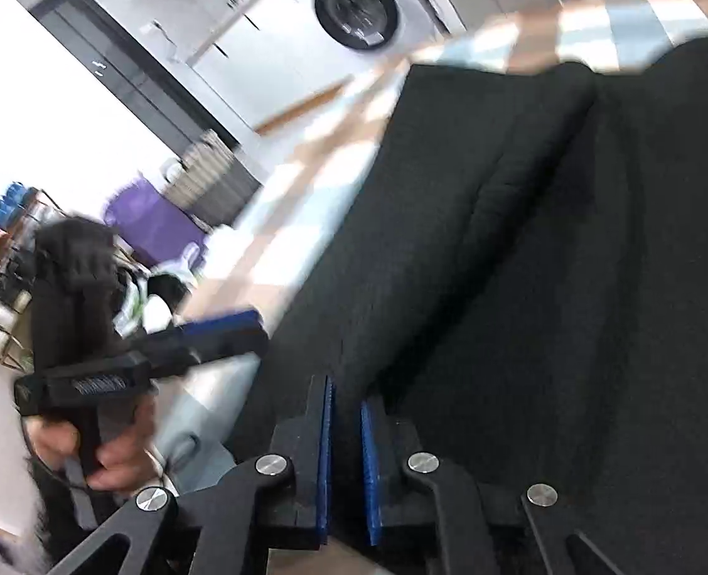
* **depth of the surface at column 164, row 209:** 147 cm
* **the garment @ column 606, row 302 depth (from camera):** 13 cm
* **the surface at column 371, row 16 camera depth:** 161 cm
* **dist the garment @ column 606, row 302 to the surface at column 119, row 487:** 27 cm
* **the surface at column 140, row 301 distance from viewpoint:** 116 cm
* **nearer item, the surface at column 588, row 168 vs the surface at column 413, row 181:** the surface at column 588, row 168
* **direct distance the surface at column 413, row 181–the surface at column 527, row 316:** 13 cm
